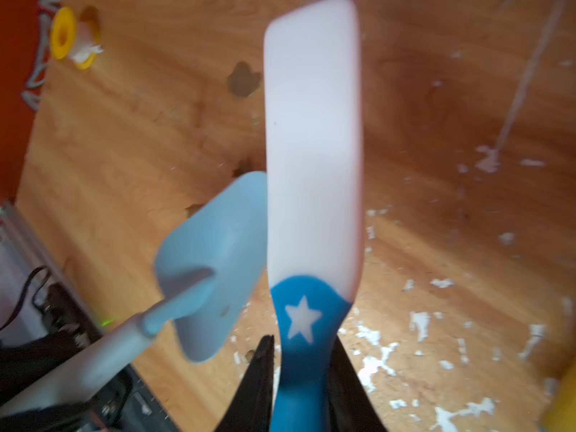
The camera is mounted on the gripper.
- point x=225, y=371 observed depth: 23.8 cm.
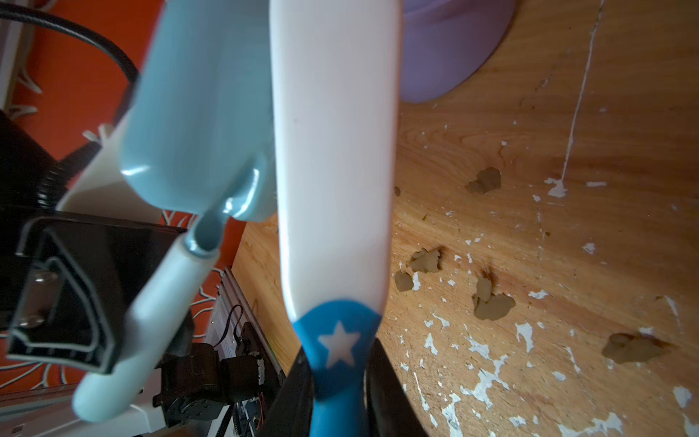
- point x=264, y=334 observed depth: 45.5 cm.
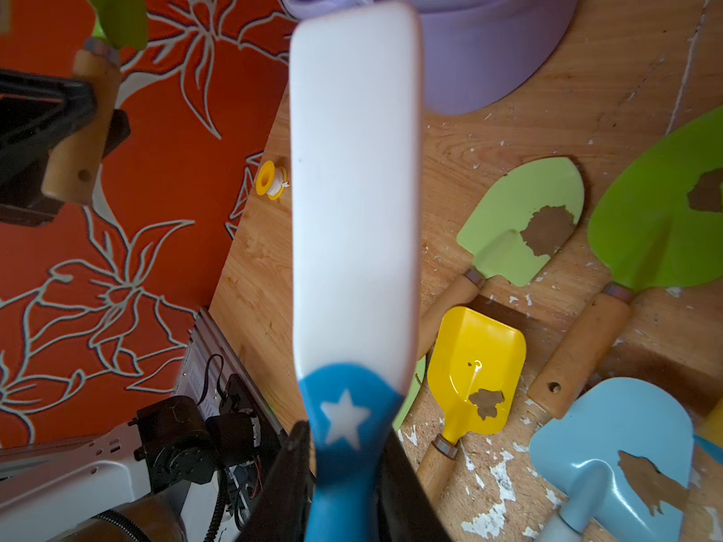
- point x=176, y=88 observed depth: 49.7 cm.
